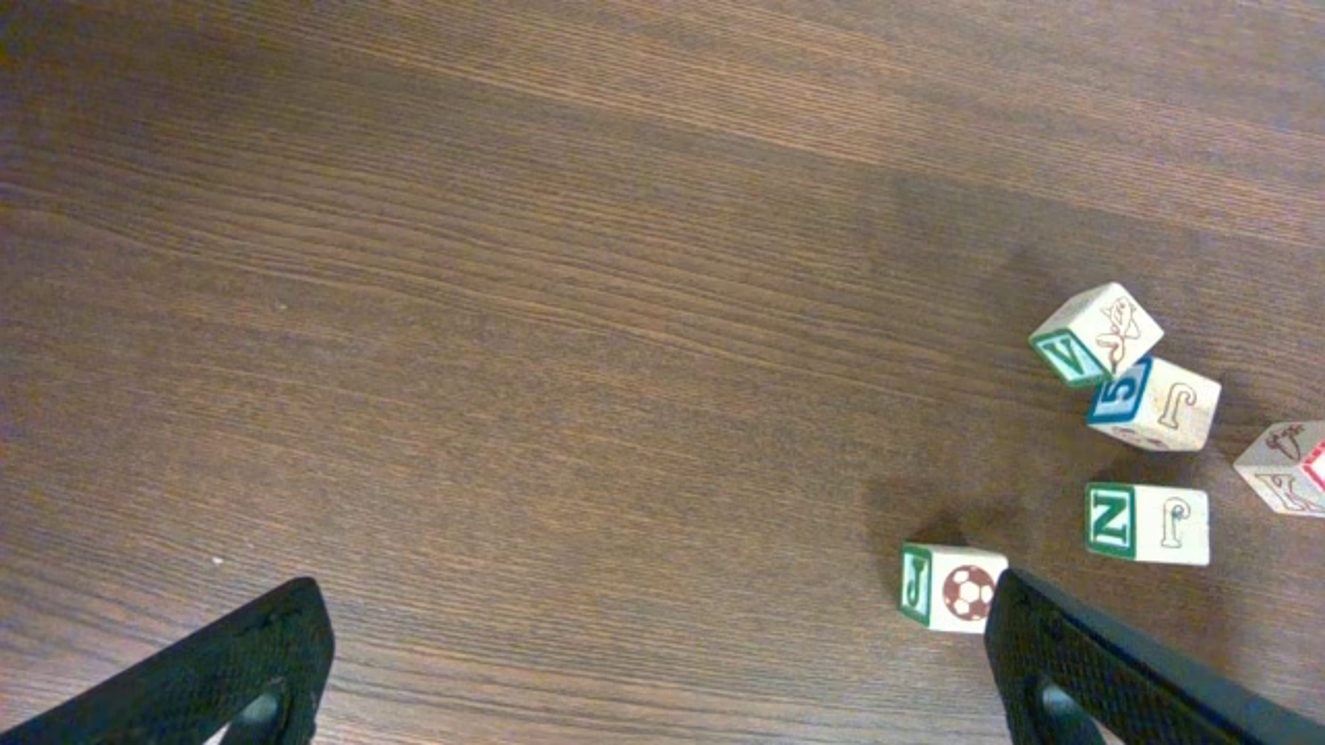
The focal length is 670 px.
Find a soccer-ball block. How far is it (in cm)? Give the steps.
Pixel: (949, 572)
Edge pixels: (949, 629), (956, 546)
Span in the image = √((956 - 949)² + (629 - 546)²) = 83 px
Real span ≈ 3.1 cm
Depth = focal length × real span / span in the image = 670 × 3.1 / 83 = 25.0 cm
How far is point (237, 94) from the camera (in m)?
0.303
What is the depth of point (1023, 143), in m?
0.320
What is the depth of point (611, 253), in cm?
30.2
